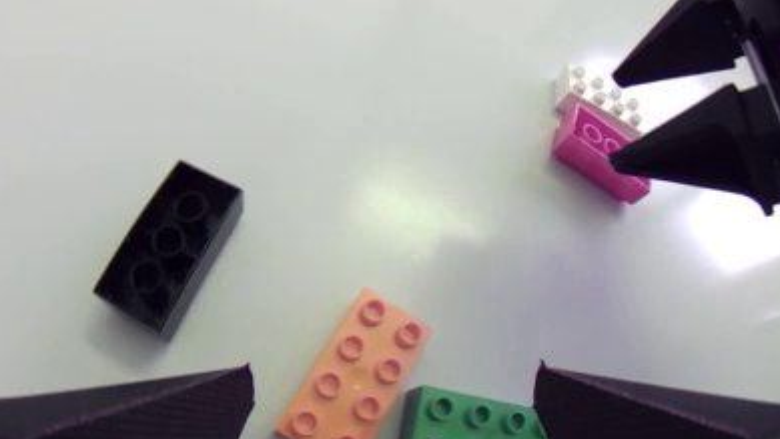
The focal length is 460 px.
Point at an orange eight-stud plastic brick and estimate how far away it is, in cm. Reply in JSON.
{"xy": [353, 375], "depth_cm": 15.9}
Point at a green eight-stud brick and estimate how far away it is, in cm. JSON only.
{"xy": [476, 431], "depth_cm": 16.2}
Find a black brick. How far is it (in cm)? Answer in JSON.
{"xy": [173, 243], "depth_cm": 16.1}
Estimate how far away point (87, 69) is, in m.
0.193
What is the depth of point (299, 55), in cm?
23.2
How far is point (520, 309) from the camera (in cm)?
21.0
